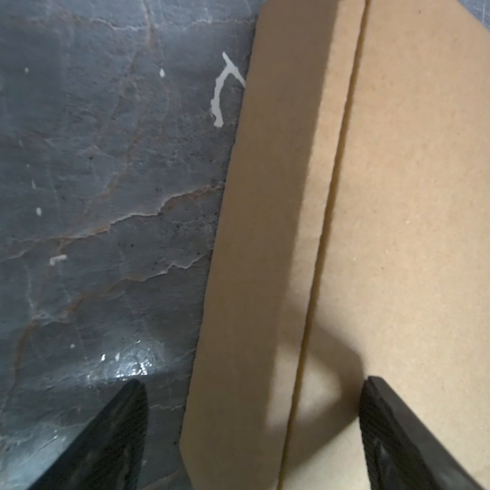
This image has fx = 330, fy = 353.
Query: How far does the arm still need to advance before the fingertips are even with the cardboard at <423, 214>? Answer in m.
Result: Close to 0.030 m.
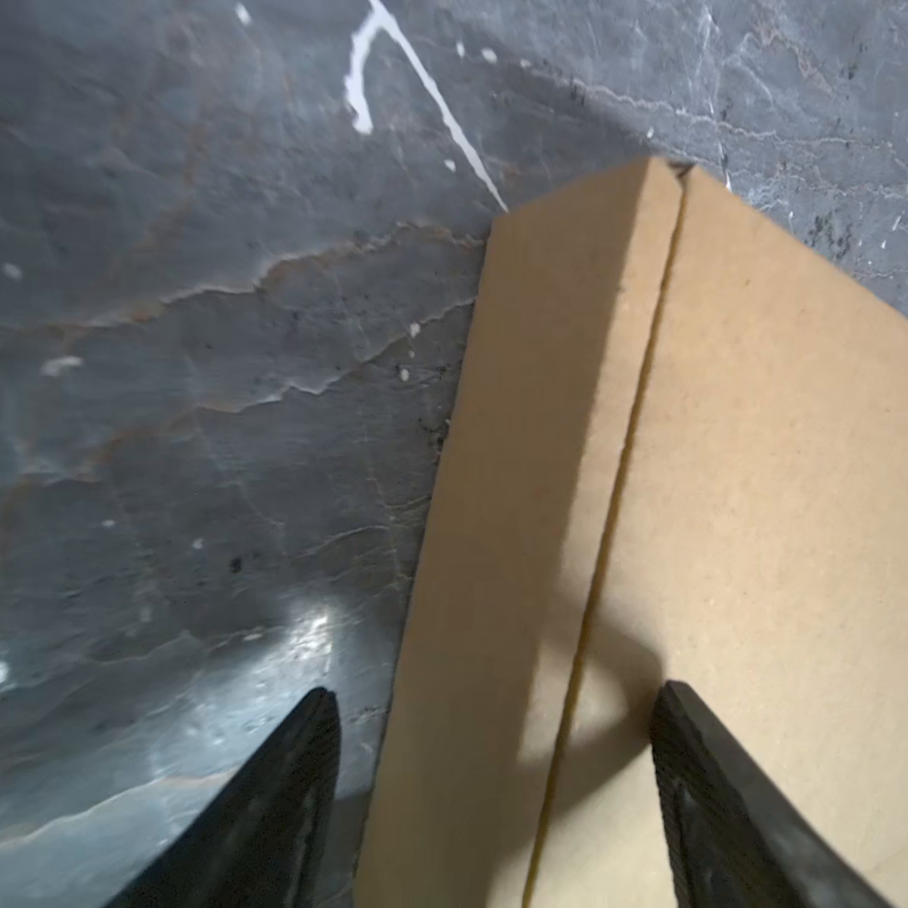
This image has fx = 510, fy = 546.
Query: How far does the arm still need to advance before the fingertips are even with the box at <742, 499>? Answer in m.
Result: Close to 0.026 m.
